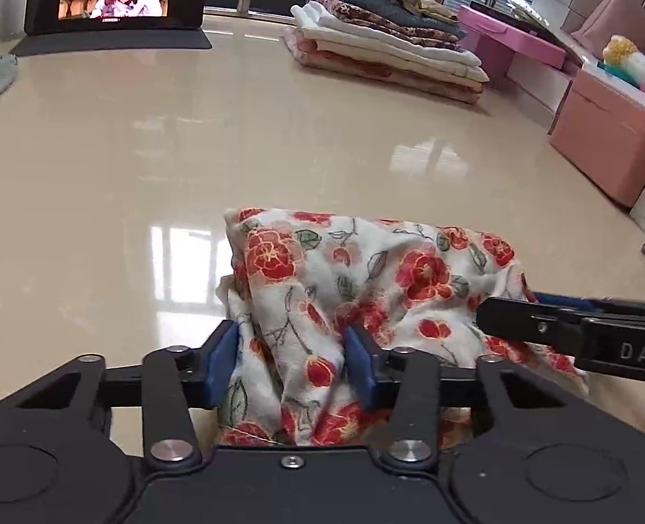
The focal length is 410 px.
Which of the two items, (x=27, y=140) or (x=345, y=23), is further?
(x=345, y=23)

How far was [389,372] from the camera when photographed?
0.098 meters

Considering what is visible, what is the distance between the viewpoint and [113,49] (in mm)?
412

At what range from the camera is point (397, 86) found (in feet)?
1.683

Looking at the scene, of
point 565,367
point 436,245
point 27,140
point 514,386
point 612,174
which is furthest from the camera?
point 612,174

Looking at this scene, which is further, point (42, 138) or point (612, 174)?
point (612, 174)

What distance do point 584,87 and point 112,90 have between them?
597mm

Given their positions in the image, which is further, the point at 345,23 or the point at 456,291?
the point at 345,23

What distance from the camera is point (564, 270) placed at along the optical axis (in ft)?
0.914

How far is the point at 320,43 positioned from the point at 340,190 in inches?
11.53

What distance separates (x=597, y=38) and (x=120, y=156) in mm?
779

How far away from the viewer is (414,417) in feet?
0.238

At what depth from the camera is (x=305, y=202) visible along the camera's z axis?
259 mm

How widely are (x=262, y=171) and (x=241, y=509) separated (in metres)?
0.246

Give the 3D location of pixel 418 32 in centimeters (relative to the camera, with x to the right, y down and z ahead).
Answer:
(13.9, -31.5, 49.2)

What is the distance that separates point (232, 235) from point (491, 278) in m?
0.130

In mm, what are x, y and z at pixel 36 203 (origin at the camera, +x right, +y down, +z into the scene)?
(-168, -32, 194)

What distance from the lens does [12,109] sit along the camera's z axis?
26.4 centimetres

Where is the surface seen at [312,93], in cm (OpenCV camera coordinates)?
(-0.9, -18.2, 41.4)

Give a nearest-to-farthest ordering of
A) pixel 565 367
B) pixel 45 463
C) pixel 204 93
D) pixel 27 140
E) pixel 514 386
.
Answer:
pixel 45 463 < pixel 514 386 < pixel 565 367 < pixel 27 140 < pixel 204 93

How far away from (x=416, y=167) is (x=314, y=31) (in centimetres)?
25.4

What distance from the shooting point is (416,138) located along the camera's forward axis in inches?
15.17

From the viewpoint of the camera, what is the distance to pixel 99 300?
164 mm
